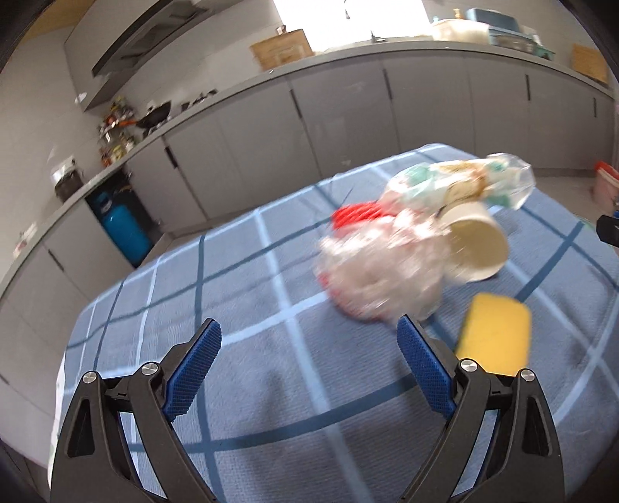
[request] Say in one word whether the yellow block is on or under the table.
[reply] On
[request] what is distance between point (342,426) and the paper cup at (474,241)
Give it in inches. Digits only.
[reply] 6.6
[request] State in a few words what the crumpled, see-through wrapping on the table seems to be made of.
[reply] Clear thin plastic
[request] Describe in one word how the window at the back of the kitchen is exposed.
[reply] Overexposed
